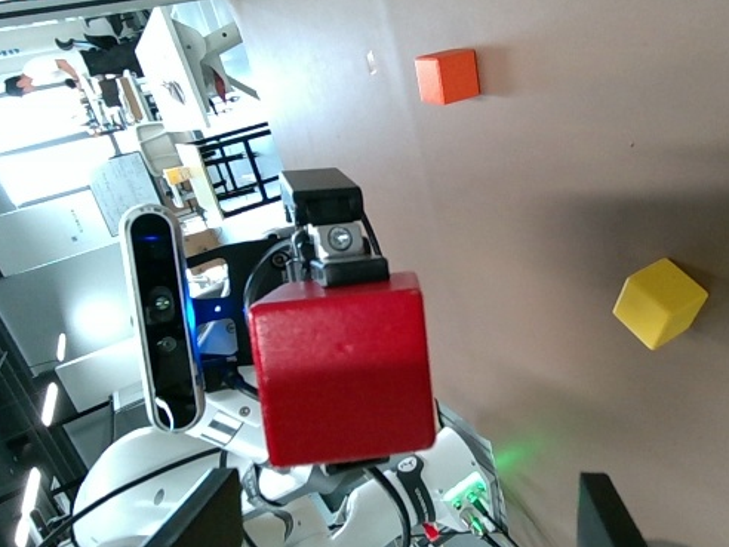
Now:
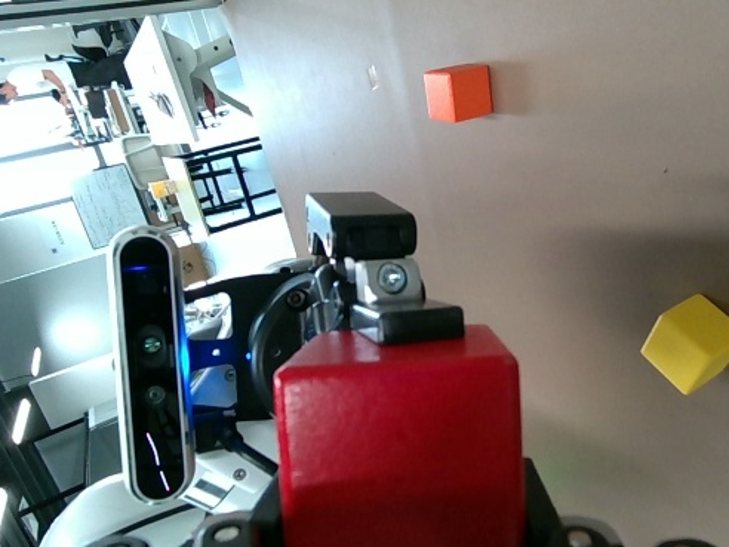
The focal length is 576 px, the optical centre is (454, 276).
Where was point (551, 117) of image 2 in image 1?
[532, 97]
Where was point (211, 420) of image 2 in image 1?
[216, 364]
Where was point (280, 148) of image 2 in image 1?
[288, 133]
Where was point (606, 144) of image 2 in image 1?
[580, 121]
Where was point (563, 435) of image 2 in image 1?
[554, 396]
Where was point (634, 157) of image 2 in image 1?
[605, 133]
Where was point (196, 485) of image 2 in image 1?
[209, 424]
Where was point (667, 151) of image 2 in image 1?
[633, 127]
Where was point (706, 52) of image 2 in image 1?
[661, 35]
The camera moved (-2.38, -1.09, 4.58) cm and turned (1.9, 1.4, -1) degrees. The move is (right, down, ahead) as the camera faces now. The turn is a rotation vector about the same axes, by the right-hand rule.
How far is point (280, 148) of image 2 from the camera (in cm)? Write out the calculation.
Same point in image 1: (288, 133)
Lens distortion: small
Corrected for the turn = (288, 133) rotated by (-1.9, -1.4, 1) degrees = (276, 149)
Shift in x = 276 - 280 = -4 px, too small to triangulate
Depth by eye ≈ 124.9 cm
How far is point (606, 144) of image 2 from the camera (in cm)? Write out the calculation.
Same point in image 1: (580, 121)
Lens distortion: small
Corrected for the turn = (580, 121) rotated by (-1.9, -1.4, 1) degrees = (567, 144)
Shift in x = 567 - 606 = -39 px
Pixels from centre = 567 - 454 = 113 px
Depth = (focal length × move right - pixels from centre × move ahead) / shift = (576 × (-2.38) - 113 × 4.58) / (-39) = (-1370.88 - 517.54) / (-39) = -1888.42 / (-39) = 48.4 cm
